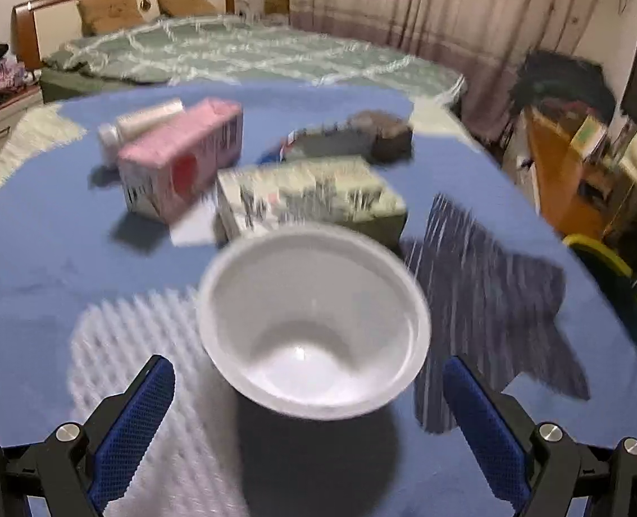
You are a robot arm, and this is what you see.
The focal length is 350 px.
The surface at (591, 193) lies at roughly 35 inches from the camera.
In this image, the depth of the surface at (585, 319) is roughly 9 inches.
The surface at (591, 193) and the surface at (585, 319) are 39 inches apart.
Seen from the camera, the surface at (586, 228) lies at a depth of 29 inches.
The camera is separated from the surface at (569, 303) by 10 inches.
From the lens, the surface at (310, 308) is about 6 inches away.
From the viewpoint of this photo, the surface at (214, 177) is 11 inches away.
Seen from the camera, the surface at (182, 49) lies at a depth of 58 inches.
